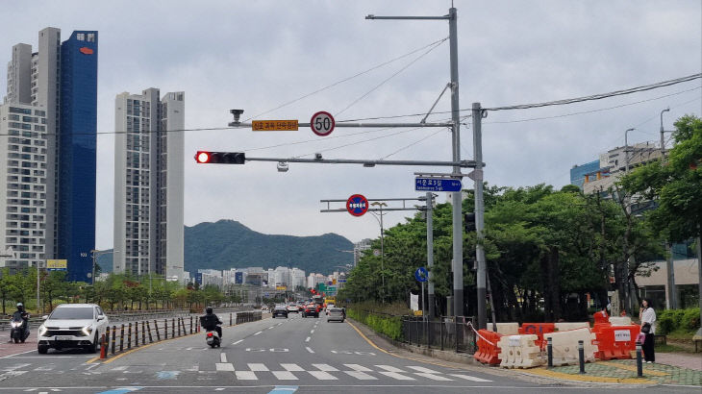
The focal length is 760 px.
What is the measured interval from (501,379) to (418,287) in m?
33.0

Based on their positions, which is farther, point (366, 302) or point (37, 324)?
point (366, 302)

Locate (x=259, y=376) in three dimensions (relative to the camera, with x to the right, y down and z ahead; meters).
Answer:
(-2.24, 4.37, 18.42)

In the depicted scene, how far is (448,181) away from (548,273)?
1687cm

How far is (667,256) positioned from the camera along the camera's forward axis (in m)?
44.6

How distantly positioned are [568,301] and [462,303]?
27.6m

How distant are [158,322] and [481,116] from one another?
5332cm

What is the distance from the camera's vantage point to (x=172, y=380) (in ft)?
56.6

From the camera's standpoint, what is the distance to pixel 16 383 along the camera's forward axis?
53.2ft

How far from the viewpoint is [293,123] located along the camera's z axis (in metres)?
19.5

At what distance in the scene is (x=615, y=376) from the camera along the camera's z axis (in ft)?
58.6

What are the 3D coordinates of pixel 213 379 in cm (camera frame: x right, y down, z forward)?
(-320, 422, 1752)

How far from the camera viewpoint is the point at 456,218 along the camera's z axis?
26812 mm

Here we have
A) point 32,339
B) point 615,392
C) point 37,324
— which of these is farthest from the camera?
point 37,324

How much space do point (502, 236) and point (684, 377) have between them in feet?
63.7

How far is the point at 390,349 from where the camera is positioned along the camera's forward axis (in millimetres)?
34219

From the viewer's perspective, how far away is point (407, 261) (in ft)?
162

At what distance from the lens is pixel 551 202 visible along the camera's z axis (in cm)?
4438

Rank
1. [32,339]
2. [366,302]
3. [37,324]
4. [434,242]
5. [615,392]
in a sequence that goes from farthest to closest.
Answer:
[366,302] > [37,324] > [434,242] > [32,339] > [615,392]

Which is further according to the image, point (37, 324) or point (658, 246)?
point (37, 324)

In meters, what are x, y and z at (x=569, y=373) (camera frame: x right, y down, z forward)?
(5.48, 4.42, 18.92)

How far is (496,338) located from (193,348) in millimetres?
13929

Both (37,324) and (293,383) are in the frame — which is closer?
(293,383)
